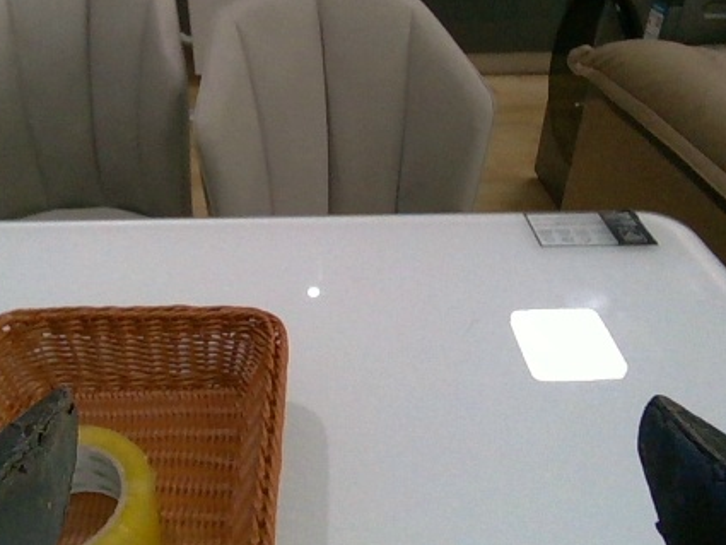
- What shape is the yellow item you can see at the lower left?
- A round ring
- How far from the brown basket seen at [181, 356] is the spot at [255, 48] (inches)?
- 24.2 inches
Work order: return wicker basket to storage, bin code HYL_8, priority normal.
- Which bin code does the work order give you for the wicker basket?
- The bin code is HYL_8.
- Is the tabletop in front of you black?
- No, the tabletop is white.
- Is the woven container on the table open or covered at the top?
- Open at the top
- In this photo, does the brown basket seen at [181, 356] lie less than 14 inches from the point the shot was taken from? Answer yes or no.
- no
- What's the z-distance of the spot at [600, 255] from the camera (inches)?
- 31.3 inches
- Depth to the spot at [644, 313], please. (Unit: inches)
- 28.1 inches
